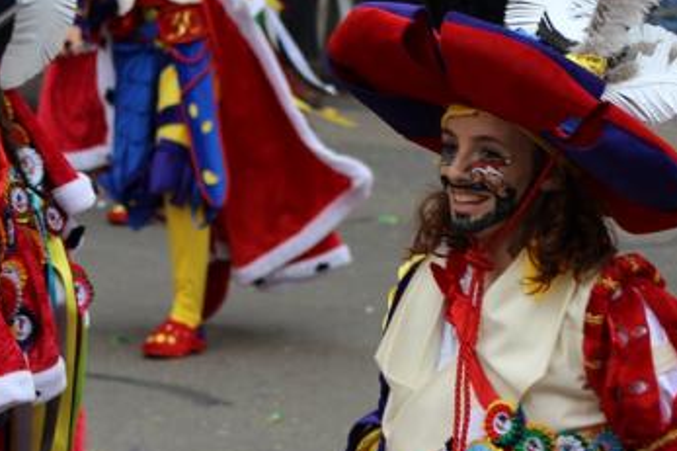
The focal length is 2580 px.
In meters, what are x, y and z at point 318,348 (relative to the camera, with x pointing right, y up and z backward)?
(-0.06, -0.38, -8.07)

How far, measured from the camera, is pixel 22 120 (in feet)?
13.5

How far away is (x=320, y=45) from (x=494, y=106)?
9.90 m

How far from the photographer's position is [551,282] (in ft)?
11.3

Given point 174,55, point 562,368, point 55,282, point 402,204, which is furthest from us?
point 402,204

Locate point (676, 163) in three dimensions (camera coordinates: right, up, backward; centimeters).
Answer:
(43, 8, -331)

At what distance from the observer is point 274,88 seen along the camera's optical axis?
773 cm

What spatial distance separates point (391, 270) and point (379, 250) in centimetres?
35

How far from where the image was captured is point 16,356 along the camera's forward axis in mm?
3849

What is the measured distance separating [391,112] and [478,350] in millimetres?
376

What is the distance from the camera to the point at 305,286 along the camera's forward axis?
9.04m

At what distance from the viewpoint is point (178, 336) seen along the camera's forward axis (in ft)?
25.8

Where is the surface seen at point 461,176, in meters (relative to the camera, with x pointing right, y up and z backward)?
(0.16, 0.06, -3.44)

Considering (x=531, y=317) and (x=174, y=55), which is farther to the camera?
(x=174, y=55)

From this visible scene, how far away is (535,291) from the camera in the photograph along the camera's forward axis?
345 centimetres

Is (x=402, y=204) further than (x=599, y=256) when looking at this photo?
Yes

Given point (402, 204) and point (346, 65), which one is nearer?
point (346, 65)

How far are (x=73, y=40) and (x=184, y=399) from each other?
115cm

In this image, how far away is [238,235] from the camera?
308 inches

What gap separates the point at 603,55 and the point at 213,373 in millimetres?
4376

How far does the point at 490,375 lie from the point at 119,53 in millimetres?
4459

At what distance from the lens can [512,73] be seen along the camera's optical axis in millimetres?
3262

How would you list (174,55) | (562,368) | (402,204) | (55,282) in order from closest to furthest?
(562,368)
(55,282)
(174,55)
(402,204)
